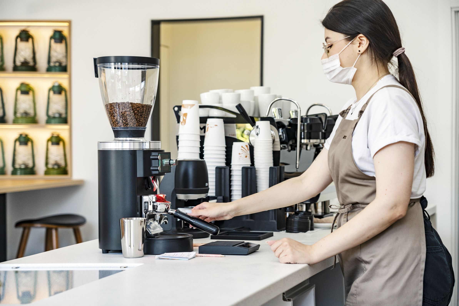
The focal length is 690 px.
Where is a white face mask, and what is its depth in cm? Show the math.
Location: (338, 69)
Edges: (323, 59), (352, 78)
Span in pixels = √((352 - 323)² + (78 - 59)²) = 35 px
True span ≈ 9.9 cm
Depth = focal length · true span / span in pixels = 690 · 9.9 / 35 = 195.2 cm
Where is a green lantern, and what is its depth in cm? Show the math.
Location: (23, 156)
Edges: (23, 174), (24, 133)
Span in pixels = √((24 - 23)² + (174 - 133)²) = 41 px
True span ≈ 28.2 cm
Depth = focal length · true span / span in pixels = 690 · 28.2 / 41 = 474.6 cm
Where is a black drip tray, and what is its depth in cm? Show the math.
Location: (242, 235)
Edges: (210, 236), (272, 234)
Span in pixels = √((272 - 210)² + (236 - 234)²) = 62 px
True span ≈ 20.4 cm
Depth = focal length · true span / span in pixels = 690 · 20.4 / 62 = 227.0 cm
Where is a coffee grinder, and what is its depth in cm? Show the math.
Location: (135, 158)
Edges: (119, 56), (148, 253)
Span in pixels = √((148 - 119)² + (253 - 56)²) = 199 px
True span ≈ 56.9 cm
Depth = focal length · true span / span in pixels = 690 · 56.9 / 199 = 197.3 cm
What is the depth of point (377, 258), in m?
1.827
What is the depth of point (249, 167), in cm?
244.9
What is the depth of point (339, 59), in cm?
195.0
